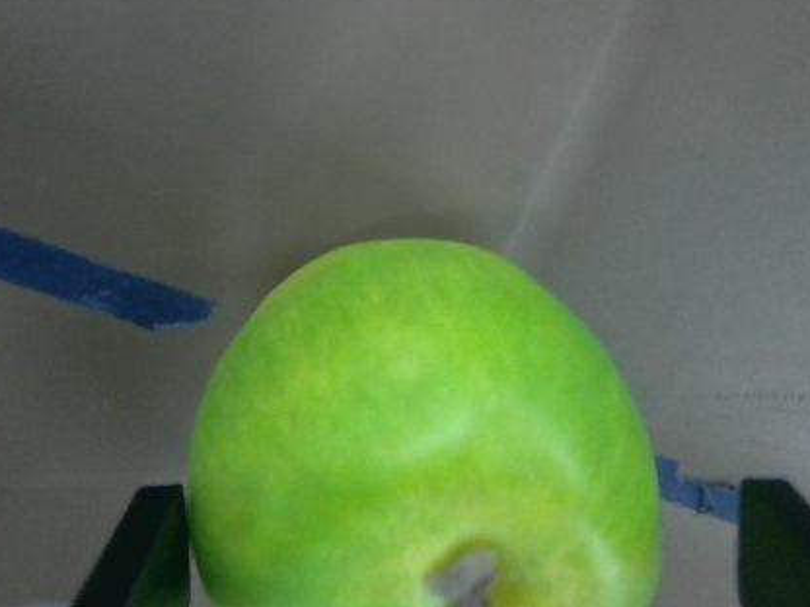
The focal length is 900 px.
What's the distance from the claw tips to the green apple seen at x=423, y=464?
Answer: 31 millimeters
